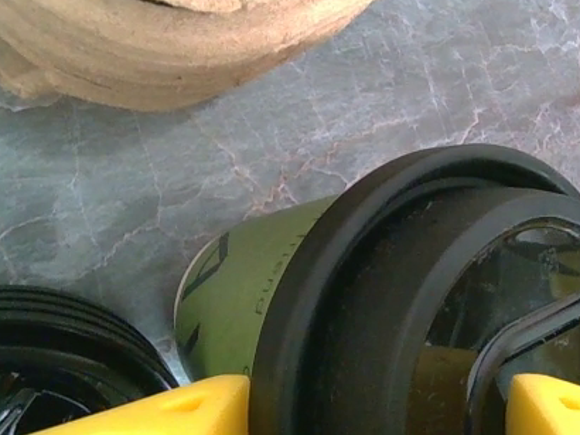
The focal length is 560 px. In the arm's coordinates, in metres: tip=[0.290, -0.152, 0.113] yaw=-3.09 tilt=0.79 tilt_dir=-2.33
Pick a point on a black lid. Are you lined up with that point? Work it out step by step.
Black lid: at (392, 337)
Going straight down, the gripper lands at: (377, 401)
Gap right in the picture ≈ -0.007 m (measured parallel to the ground, though from here the point appears right of the landing spot)
Gap up in the picture ≈ 0.013 m
Picture right, in the arm's axes = (cos(yaw), sin(yaw)) = (cos(-3.09), sin(-3.09)) = (-0.999, -0.052)
Picture up, in the arm's axes = (-sin(yaw), cos(yaw)) = (0.052, -0.999)
Move = gap right × picture right + gap up × picture up = -0.007 × (-0.999, -0.052) + 0.013 × (0.052, -0.999) = (0.008, -0.013) m
Goal = tip + move = (0.290, -0.152) + (0.008, -0.013) = (0.298, -0.165) m
Distance to move = √(0.008² + (-0.013)²) = 0.015 m
Lined up (within 0.02 m)? 0.015 < 0.02, so yes
